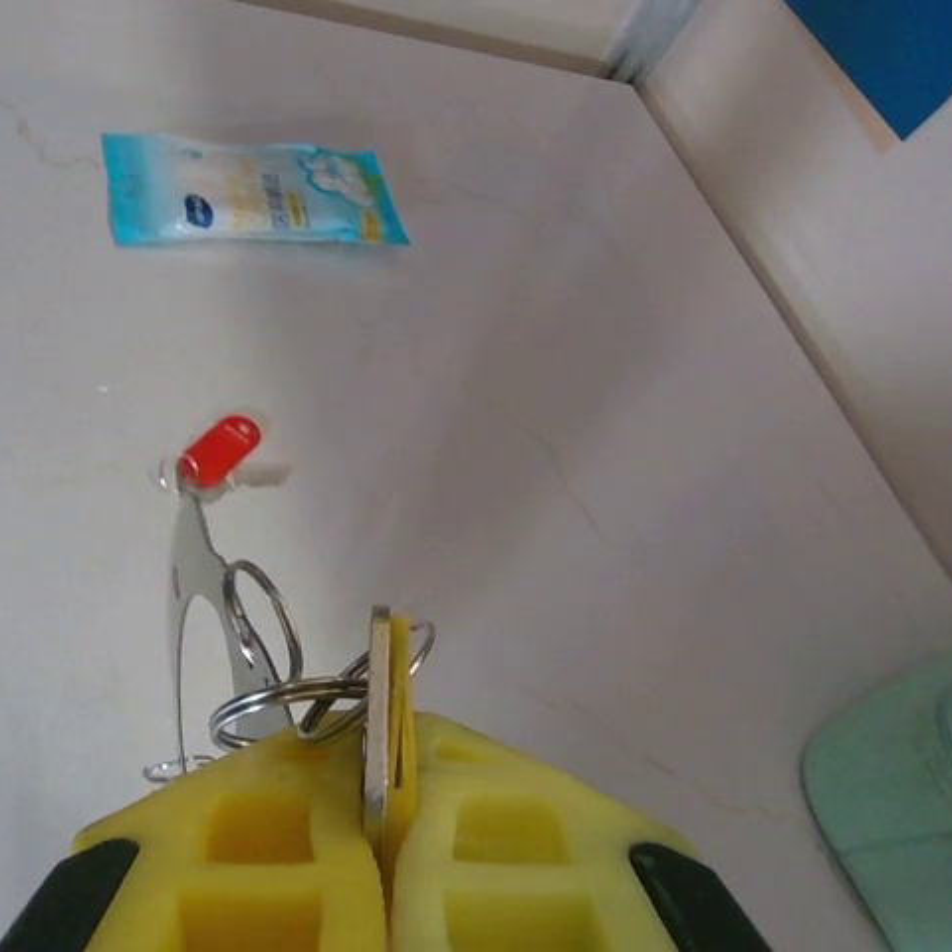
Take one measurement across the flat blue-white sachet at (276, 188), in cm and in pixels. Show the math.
Actual size ≈ 17.5 cm
Endpoints: (110, 190), (388, 188)
Size in pixels = √((388 - 110)² + (190 - 188)²) = 278 px
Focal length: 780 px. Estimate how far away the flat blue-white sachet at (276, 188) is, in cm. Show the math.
Distance from the camera = focal length · actual size / size in pixels = 780 · 17.5 / 278 = 49.1 cm
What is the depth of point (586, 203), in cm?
61.8
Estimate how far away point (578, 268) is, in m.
0.568
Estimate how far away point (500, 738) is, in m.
0.353
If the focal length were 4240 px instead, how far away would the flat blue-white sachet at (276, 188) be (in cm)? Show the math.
Distance from the camera = focal length · actual size / size in pixels = 4240 · 17.5 / 278 = 266.9 cm
